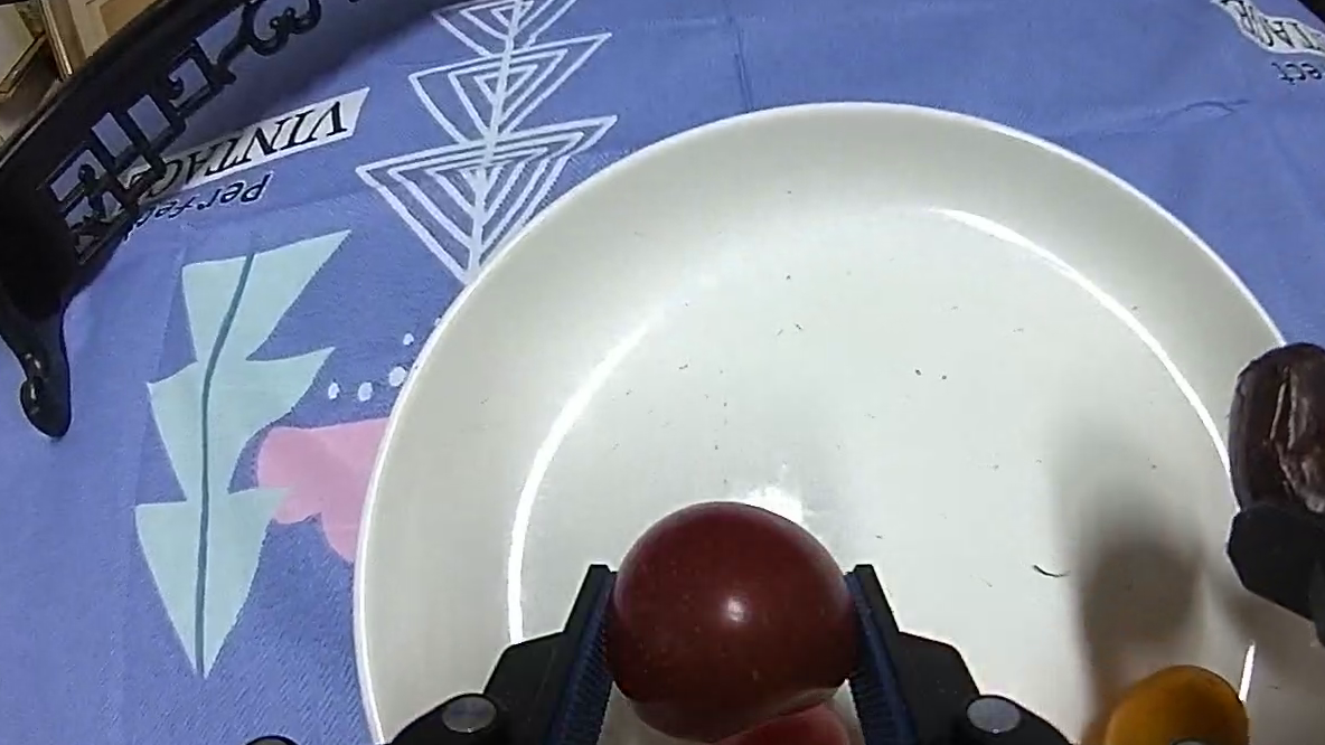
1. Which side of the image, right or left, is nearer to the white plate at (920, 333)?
right
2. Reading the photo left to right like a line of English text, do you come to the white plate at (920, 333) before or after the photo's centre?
after
